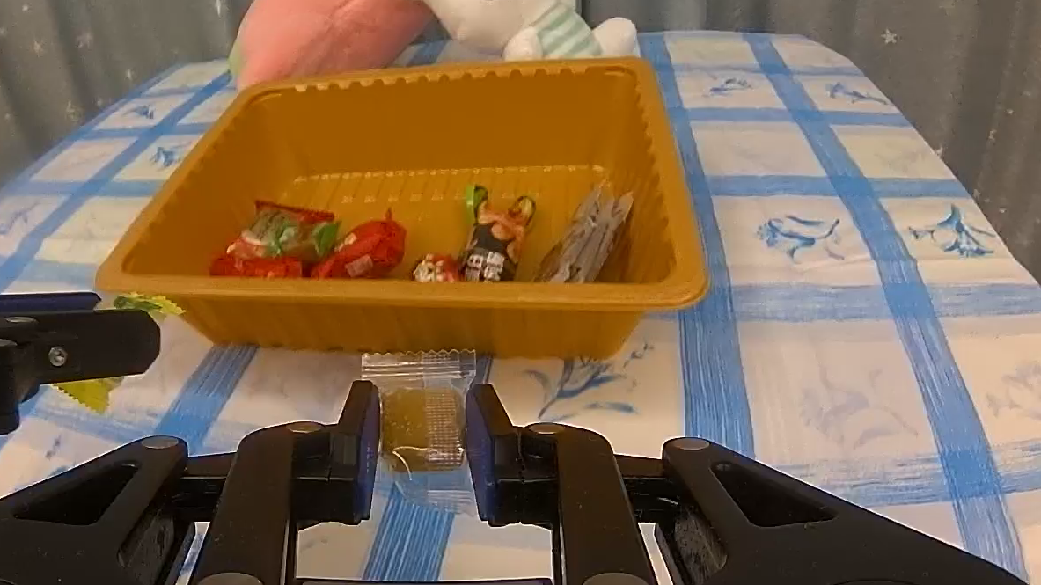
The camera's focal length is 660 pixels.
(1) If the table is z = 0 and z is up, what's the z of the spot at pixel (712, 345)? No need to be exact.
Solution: It's 0.00 m up.
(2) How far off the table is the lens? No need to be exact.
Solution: The camera is at 0.21 m.
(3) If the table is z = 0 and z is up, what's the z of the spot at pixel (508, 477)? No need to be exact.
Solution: Its height is 0.13 m.
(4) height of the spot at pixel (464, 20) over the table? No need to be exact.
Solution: Its height is 0.08 m.
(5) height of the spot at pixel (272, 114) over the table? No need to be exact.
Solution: Its height is 0.05 m.
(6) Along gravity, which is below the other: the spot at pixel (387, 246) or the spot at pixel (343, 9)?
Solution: The spot at pixel (387, 246) is lower.
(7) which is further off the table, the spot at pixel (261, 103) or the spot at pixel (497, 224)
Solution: It's the spot at pixel (261, 103).
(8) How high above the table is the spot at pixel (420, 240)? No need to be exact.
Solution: Its height is 0.00 m.
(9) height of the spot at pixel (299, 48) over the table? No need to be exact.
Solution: Its height is 0.07 m.
